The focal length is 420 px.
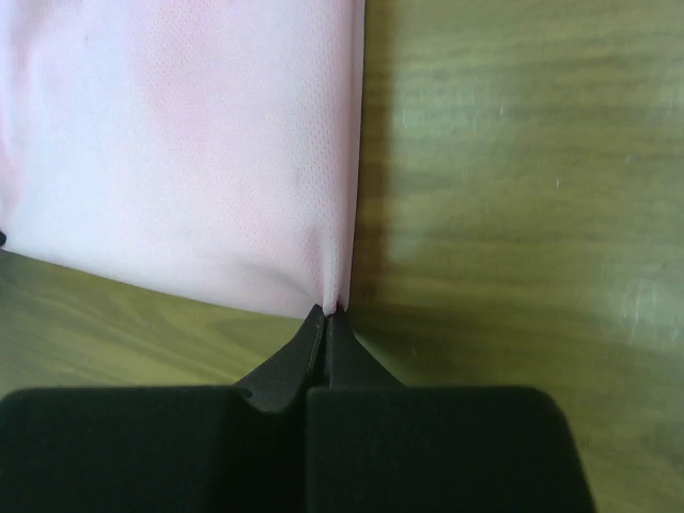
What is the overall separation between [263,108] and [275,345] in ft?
0.302

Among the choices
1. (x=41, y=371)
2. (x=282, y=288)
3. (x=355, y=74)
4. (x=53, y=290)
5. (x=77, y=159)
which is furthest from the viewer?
(x=41, y=371)

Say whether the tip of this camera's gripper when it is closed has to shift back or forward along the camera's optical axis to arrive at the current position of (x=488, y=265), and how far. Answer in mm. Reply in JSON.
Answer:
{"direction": "back", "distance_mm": 26}

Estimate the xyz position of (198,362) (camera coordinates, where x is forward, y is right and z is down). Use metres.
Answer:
(0.200, -0.070, 0.050)

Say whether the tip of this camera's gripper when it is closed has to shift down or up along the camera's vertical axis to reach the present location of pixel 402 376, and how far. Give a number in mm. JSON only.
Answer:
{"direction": "down", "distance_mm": 22}

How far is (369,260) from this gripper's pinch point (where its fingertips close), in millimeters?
25

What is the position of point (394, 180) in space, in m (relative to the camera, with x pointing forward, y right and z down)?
(0.130, 0.015, -0.024)

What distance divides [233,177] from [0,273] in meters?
0.235

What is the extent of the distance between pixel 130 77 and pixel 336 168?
0.100 metres

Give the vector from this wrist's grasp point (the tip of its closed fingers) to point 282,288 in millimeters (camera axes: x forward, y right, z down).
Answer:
(4, -17, -9)

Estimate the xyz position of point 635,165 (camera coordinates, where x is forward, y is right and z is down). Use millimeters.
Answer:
(100, 70, -23)

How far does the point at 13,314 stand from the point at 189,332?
17.9cm

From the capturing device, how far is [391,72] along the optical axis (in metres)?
0.122

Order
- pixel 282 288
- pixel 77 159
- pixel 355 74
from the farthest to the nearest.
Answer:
pixel 77 159 → pixel 282 288 → pixel 355 74

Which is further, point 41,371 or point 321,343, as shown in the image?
point 41,371

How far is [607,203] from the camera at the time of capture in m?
0.105

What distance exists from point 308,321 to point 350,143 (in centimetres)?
5.5

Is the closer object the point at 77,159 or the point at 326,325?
the point at 326,325

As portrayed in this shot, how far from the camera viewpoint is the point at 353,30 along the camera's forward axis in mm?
121

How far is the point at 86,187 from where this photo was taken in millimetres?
195

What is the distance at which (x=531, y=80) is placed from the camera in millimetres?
106

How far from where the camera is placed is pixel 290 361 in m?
0.094

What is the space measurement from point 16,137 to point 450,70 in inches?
8.74

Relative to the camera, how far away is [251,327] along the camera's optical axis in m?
0.177

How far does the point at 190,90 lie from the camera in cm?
15.1

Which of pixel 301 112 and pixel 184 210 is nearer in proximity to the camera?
pixel 301 112

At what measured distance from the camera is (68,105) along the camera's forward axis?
0.616 ft
